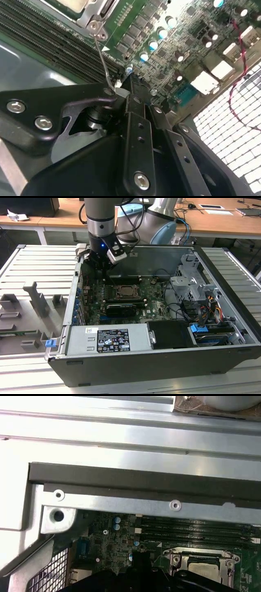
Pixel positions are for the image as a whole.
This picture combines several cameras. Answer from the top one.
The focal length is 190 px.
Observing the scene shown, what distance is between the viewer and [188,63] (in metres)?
0.20

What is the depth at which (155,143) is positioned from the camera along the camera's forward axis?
0.10 metres

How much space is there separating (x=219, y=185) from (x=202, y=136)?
0.290 ft

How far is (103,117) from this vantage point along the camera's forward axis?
0.11 m

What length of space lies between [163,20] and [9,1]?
141mm

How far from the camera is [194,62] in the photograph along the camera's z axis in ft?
0.66

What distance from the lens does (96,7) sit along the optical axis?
16.8cm

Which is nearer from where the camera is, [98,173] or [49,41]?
[98,173]

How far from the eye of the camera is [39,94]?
0.263 feet

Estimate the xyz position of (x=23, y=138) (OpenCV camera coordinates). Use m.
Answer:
(-0.036, 0.014, 0.063)

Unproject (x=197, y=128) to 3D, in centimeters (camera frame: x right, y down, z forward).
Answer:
(6.4, 2.9, 18.6)

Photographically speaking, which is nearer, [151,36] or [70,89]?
[70,89]

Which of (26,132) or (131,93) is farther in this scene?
(131,93)

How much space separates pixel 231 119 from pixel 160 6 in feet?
0.37

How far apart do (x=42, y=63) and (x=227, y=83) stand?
7.37 inches

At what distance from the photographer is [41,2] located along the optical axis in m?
0.17

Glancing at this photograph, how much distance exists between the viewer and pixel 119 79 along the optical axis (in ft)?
0.65
